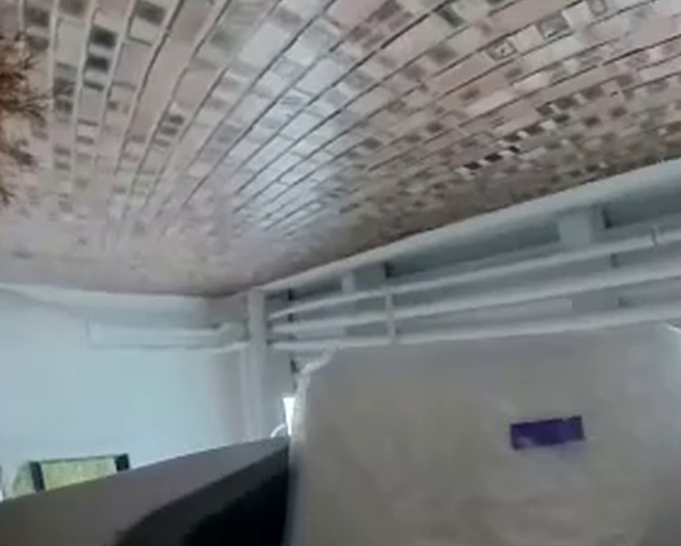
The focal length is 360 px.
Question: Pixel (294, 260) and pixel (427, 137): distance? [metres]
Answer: 1.487 metres

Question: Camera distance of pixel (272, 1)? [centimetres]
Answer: 46.8 centimetres

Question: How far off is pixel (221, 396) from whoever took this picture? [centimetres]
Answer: 338.4 centimetres

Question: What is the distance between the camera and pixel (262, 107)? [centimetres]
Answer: 73.6 centimetres

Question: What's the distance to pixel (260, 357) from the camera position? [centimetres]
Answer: 319.8 centimetres

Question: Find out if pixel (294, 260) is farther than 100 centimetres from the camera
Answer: Yes

